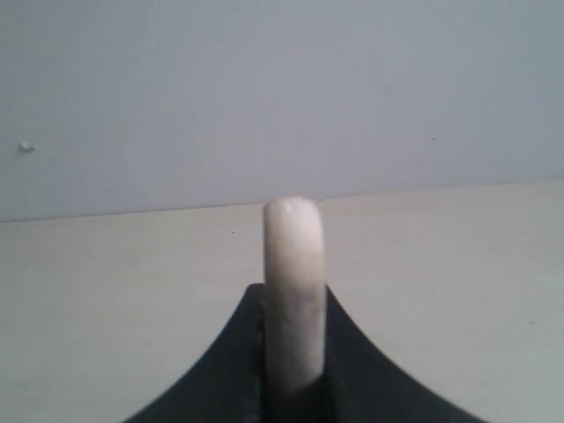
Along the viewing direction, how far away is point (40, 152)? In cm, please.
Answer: 60.6 cm.
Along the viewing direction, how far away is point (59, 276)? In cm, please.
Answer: 56.8 cm.
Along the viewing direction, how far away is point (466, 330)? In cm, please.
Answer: 42.7 cm.
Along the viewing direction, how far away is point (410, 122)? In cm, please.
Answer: 54.6 cm.
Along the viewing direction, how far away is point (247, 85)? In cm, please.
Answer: 52.7 cm.
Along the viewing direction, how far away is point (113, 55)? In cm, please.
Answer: 51.5 cm.
